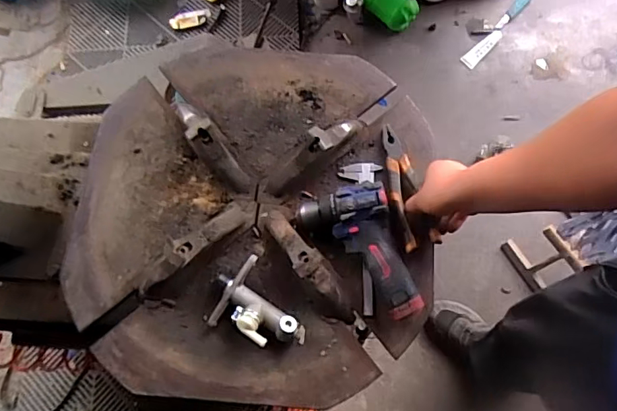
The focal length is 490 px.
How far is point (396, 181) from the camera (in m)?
0.716
